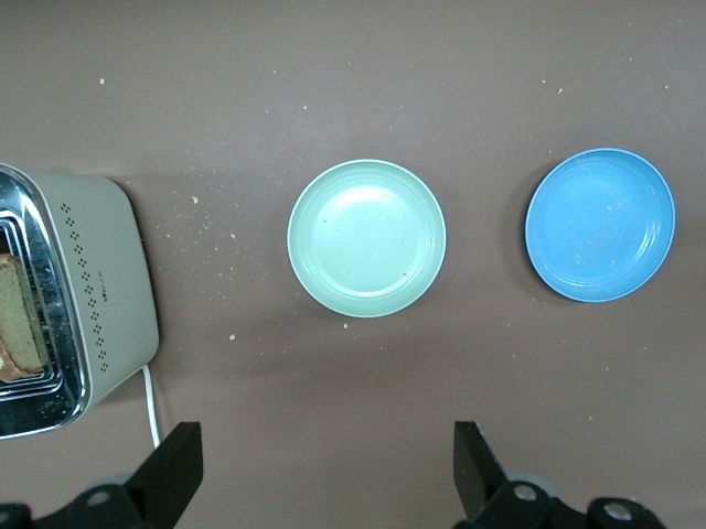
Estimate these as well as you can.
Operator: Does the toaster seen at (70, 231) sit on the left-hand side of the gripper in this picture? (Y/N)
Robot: Y.
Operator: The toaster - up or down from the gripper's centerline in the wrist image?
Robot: up
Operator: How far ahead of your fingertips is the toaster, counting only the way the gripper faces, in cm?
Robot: 23.9
